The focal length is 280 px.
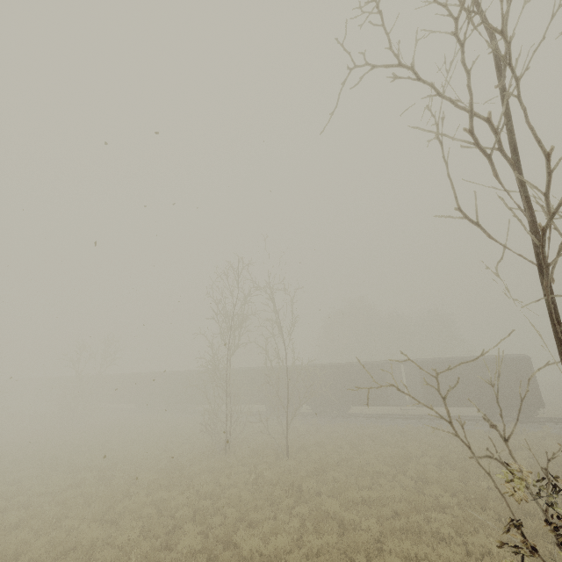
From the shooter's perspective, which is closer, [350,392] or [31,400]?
[350,392]

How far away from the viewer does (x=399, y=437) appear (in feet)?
60.8

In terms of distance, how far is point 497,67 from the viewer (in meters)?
3.48

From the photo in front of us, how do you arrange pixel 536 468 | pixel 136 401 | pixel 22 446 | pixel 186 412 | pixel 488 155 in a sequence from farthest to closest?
pixel 136 401 → pixel 186 412 → pixel 22 446 → pixel 536 468 → pixel 488 155

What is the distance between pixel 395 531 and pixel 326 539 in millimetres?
2263

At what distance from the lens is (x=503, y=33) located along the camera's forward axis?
2.61 metres

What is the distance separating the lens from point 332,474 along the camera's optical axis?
44.8ft

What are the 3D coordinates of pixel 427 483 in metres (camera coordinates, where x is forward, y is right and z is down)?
(12.31, 6.41, 8.87)

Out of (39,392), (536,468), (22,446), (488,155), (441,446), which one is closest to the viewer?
(488,155)

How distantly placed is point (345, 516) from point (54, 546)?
9065mm

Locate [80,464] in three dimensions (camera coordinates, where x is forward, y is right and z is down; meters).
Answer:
(16.77, -11.97, 10.92)

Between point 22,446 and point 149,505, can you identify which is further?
point 22,446

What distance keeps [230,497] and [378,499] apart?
560 centimetres

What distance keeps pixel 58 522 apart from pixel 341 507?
33.9 ft

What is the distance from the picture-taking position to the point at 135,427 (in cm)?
2727

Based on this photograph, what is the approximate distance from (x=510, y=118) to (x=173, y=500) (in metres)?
15.0

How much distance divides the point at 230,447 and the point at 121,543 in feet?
36.6

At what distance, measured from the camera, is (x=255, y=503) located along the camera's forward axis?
1039 cm

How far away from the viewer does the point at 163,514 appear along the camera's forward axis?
10.4 m

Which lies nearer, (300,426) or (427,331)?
(300,426)

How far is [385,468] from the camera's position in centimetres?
1339
